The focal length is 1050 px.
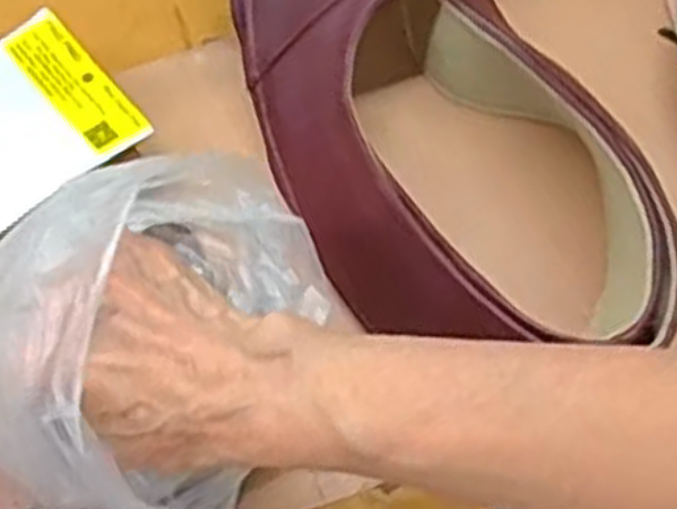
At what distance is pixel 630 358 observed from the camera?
27.8 cm

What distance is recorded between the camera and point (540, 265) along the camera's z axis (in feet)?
1.598

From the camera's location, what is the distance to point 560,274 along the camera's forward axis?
1.586 ft

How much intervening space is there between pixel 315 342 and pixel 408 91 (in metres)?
0.231

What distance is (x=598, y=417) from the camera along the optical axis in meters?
0.270

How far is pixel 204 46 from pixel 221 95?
0.032m

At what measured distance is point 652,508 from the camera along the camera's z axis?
0.863 ft

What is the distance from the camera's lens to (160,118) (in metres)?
0.520

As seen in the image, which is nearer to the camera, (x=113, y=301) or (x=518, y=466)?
(x=518, y=466)

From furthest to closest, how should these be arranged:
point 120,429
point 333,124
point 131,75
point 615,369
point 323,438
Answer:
point 131,75
point 333,124
point 120,429
point 323,438
point 615,369

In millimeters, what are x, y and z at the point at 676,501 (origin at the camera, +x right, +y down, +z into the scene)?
(83, 60, 259)

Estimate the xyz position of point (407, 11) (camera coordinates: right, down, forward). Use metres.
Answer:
(0.035, -0.122, 0.526)

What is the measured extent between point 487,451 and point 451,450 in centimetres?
1.1

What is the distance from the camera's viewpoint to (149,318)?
349 mm

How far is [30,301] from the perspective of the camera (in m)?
0.312

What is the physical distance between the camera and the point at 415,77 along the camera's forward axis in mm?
527

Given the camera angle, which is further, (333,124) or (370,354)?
(333,124)

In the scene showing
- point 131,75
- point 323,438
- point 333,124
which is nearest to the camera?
point 323,438

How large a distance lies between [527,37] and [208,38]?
16.1 cm

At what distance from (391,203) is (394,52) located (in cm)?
11.9

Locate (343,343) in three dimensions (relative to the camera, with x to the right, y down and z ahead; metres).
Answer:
(0.001, 0.027, 0.320)

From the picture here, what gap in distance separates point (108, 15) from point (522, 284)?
0.834ft

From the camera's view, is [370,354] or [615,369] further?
[370,354]
